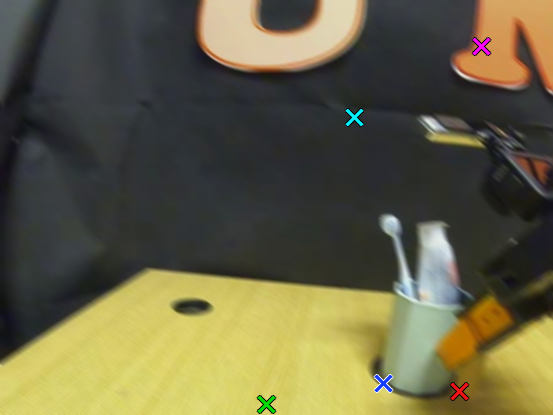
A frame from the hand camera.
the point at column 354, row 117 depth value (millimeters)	591
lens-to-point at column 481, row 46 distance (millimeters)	519
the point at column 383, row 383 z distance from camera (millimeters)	354
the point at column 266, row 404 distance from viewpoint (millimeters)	317
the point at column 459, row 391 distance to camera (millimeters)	325
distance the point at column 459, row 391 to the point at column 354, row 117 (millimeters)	461
